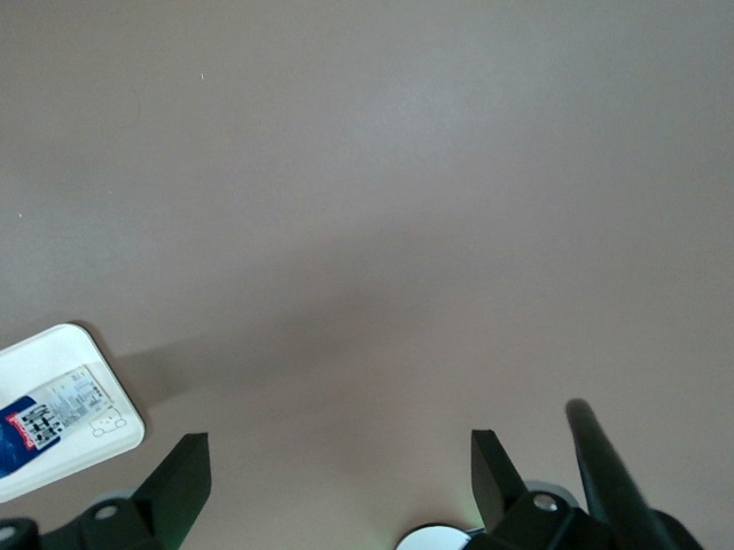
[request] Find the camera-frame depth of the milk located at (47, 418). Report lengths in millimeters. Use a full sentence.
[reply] The distance between the lens and the milk located at (47, 418) is 559 millimetres.
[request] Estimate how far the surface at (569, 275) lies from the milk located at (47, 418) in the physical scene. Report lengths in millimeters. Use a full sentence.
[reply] Measured point to point, the milk located at (47, 418) and the surface at (569, 275) are 719 millimetres apart.
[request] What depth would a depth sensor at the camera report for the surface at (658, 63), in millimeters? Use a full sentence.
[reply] From where the picture was taken, the surface at (658, 63) is about 559 millimetres away.
